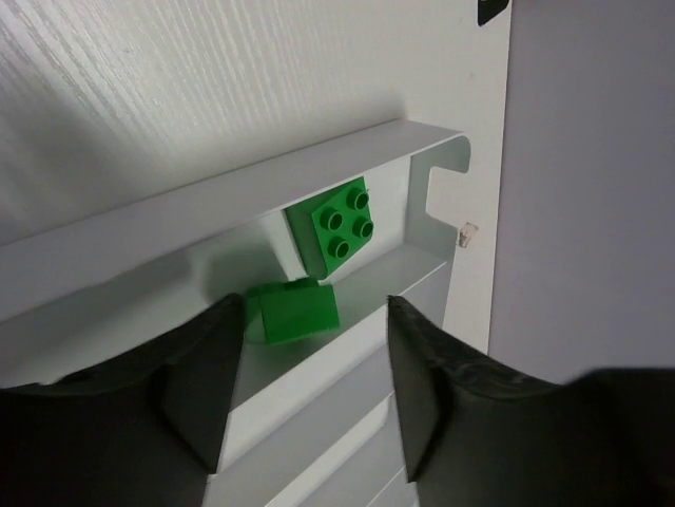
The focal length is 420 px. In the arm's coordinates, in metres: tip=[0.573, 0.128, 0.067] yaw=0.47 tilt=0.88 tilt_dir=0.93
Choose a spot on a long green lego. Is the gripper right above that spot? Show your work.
Long green lego: at (287, 312)
Going straight down, the gripper lands at: (305, 298)
Offset right in the picture ≈ -0.008 m
Offset up in the picture ≈ -0.003 m
Picture right, in the arm's axes = (cos(yaw), sin(yaw)) = (cos(0.47), sin(0.47)) = (0.892, 0.453)
Picture up, in the arm's axes = (-sin(yaw), cos(yaw)) = (-0.453, 0.892)
Move = offset right · picture right + offset up · picture up = -0.008 · (0.892, 0.453) + (-0.003) · (-0.453, 0.892) = (-0.006, -0.006) m
New position = tip + move = (0.573, 0.128) + (-0.006, -0.006) = (0.567, 0.122) m
Distance to move = √((-0.006)² + (-0.006)²) = 0.008 m
Lined up (within 0.02 m)? 0.008 < 0.02, so yes
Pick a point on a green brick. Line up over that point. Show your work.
Green brick: at (331, 224)
Going straight down, the gripper lands at: (305, 298)
Offset right in the picture ≈ 0.033 m
Offset up in the picture ≈ 0.012 m
Picture right, in the arm's axes = (cos(yaw), sin(yaw)) = (cos(0.47), sin(0.47)) = (0.892, 0.453)
Picture up, in the arm's axes = (-sin(yaw), cos(yaw)) = (-0.453, 0.892)
Move = offset right · picture right + offset up · picture up = 0.033 · (0.892, 0.453) + 0.012 · (-0.453, 0.892) = (0.024, 0.026) m
New position = tip + move = (0.573, 0.128) + (0.024, 0.026) = (0.597, 0.154) m
Distance to move = √(0.024² + 0.026²) = 0.035 m
Lined up before moving (within 0.02 m)? 0.035 ≥ 0.02, so no
